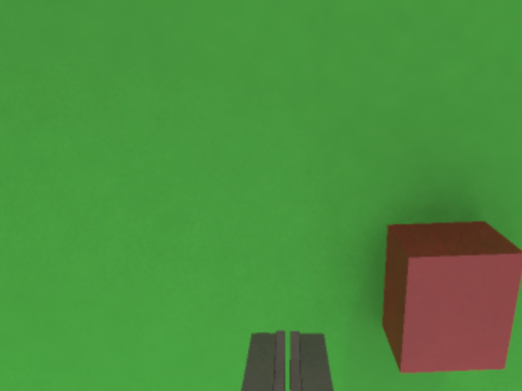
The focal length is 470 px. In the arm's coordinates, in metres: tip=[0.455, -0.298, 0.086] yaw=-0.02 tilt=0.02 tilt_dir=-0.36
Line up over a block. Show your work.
Block: at (449, 296)
Where the gripper would land: (283, 201)
Offset right in the picture ≈ 0.063 m
Offset up in the picture ≈ -0.026 m
Picture right, in the arm's axes = (cos(yaw), sin(yaw)) = (cos(-0.02), sin(-0.02)) = (1.000, -0.020)
Picture up, in the arm's axes = (-sin(yaw), cos(yaw)) = (0.020, 1.000)
Move = offset right × picture right + offset up × picture up = 0.063 × (1.000, -0.020) + (-0.026) × (0.020, 1.000) = (0.062, -0.027) m
Target = tip + move = (0.455, -0.298) + (0.062, -0.027) = (0.517, -0.325) m
Distance to move = √(0.062² + (-0.027)²) = 0.068 m
Lined up before the move (within 0.02 m)? 0.068 ≥ 0.02, so no
